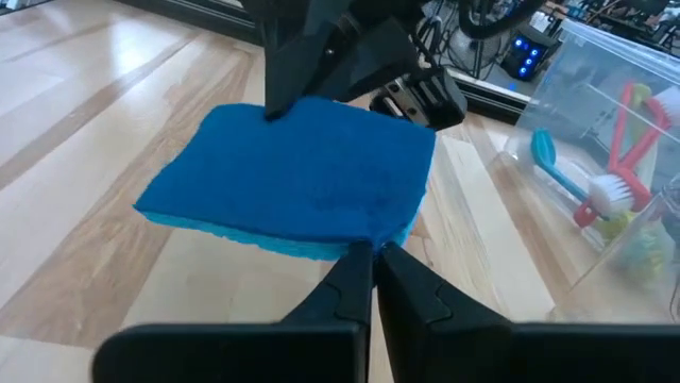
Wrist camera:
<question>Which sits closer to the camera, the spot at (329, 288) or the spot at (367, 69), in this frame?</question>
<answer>the spot at (329, 288)</answer>
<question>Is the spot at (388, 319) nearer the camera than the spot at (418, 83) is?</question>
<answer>yep</answer>
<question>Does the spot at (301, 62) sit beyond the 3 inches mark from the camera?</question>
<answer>yep</answer>
